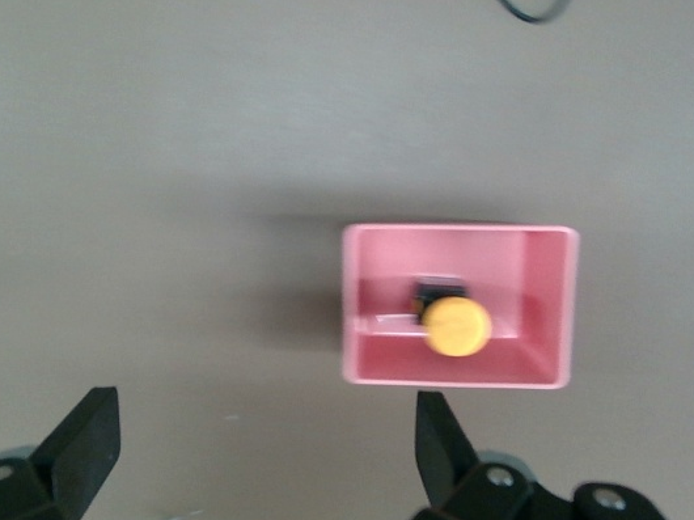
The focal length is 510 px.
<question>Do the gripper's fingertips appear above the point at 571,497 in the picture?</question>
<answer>Yes</answer>
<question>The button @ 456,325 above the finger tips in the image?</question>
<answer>Yes</answer>
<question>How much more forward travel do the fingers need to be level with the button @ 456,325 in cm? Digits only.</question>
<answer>15.9</answer>
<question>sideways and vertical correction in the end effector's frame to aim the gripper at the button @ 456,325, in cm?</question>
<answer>right: 10.9, down: 2.7</answer>
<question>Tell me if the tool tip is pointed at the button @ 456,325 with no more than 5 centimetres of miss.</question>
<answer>No</answer>
